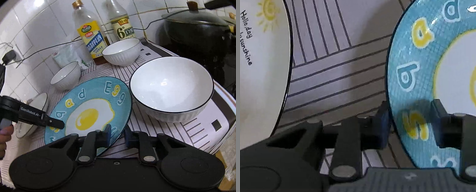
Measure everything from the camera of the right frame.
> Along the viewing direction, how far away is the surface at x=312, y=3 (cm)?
About 20.2 centimeters.
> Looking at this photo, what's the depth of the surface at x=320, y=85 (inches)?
Depth: 7.5 inches.
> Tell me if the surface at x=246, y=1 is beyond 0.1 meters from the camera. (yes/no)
yes
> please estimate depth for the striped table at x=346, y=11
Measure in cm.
Roughly 19.9 centimeters from the viewpoint.
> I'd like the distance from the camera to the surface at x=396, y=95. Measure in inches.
Close to 6.0 inches.
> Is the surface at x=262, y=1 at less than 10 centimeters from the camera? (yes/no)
no
